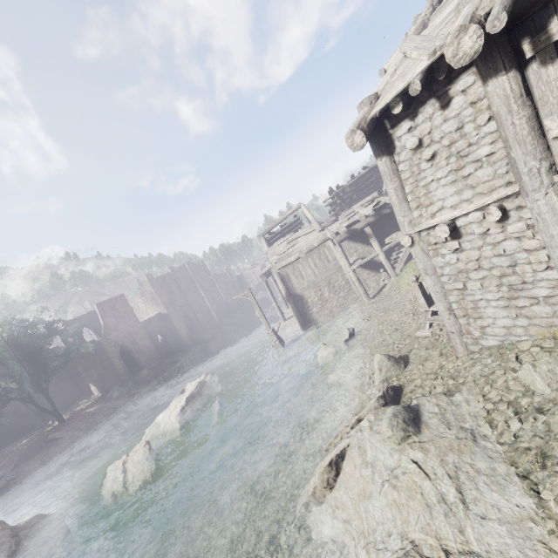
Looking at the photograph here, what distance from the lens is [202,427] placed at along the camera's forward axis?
16.1m

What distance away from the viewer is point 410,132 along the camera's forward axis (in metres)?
6.33

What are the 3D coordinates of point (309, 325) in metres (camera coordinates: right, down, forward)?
(2.49, 3.75, 22.42)

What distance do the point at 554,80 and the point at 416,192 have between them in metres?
2.77

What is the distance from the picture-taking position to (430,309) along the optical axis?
33.1ft

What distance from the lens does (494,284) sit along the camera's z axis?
617 cm

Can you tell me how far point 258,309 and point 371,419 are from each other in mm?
14595

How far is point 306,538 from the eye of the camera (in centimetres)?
624

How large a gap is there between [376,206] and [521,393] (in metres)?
15.2

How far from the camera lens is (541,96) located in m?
4.55

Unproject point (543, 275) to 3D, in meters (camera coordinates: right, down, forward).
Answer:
(5.11, -0.06, 5.38)

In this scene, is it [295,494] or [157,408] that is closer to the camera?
[295,494]

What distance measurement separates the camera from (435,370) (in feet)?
25.9

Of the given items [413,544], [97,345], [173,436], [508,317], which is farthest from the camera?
[97,345]

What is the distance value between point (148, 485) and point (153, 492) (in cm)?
74

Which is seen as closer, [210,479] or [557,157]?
[557,157]

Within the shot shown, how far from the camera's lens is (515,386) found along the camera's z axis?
5367mm

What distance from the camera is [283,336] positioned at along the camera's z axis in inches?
914

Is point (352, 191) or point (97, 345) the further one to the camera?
point (97, 345)

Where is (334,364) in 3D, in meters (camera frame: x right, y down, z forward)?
(2.74, 4.21, 13.82)

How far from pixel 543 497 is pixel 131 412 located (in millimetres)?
29000

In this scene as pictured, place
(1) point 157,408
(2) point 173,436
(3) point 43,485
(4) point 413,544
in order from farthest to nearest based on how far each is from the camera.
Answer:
(1) point 157,408, (3) point 43,485, (2) point 173,436, (4) point 413,544

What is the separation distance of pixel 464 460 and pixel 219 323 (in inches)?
1883
